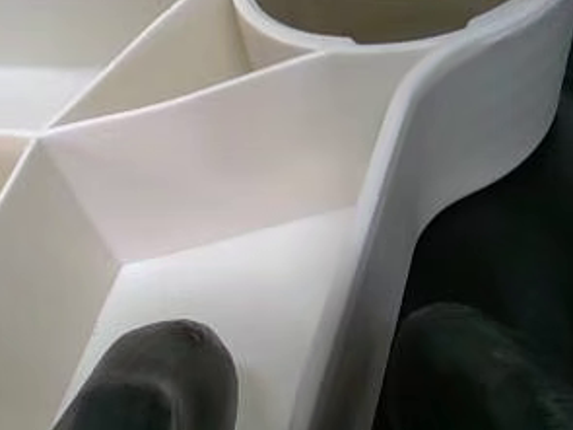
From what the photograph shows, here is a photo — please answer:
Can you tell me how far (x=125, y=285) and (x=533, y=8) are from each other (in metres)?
0.08

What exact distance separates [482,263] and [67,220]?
72 millimetres

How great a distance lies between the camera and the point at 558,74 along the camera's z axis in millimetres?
132

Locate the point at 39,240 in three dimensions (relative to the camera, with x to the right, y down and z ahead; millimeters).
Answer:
(-43, 4, 135)

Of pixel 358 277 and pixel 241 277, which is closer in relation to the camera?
pixel 358 277

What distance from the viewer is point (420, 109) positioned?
0.379ft

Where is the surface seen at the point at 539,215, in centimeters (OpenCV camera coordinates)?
(4.1, 0.0, 13.2)

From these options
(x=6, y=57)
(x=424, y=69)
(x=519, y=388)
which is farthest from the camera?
(x=6, y=57)

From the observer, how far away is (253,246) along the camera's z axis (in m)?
0.14

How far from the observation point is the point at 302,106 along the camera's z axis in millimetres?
126

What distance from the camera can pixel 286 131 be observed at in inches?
5.11

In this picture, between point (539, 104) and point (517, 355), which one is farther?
point (539, 104)

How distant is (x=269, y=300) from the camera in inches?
5.19

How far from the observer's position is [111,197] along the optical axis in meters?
0.14

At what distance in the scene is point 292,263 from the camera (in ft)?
0.45

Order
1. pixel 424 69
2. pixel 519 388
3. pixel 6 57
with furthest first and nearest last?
pixel 6 57, pixel 424 69, pixel 519 388

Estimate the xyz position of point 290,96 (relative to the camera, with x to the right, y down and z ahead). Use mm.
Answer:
(0, -18, 125)

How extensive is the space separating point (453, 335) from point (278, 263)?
49 millimetres

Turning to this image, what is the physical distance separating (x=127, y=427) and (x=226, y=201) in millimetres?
78

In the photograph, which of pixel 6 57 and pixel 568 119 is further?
pixel 6 57

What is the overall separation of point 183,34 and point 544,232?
7.6 cm

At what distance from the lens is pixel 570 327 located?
0.12 meters
